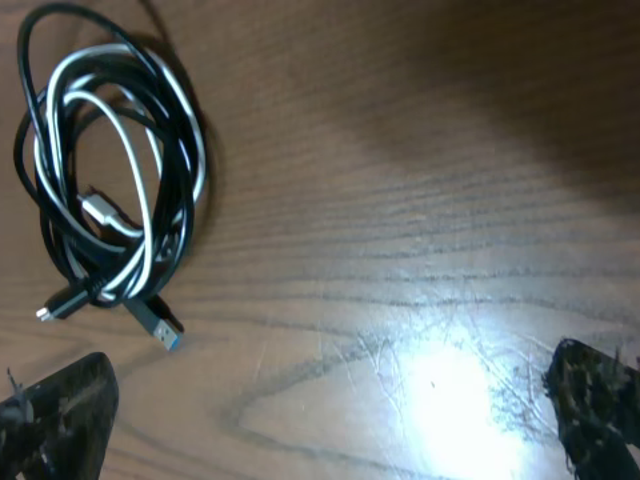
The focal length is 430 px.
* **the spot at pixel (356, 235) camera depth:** 7 in.
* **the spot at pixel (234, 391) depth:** 9 in.
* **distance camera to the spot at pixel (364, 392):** 7 in.
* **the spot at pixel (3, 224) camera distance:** 11 in.
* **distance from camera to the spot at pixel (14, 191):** 10 in.
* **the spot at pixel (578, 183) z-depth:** 5 in.
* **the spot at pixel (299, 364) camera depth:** 8 in.
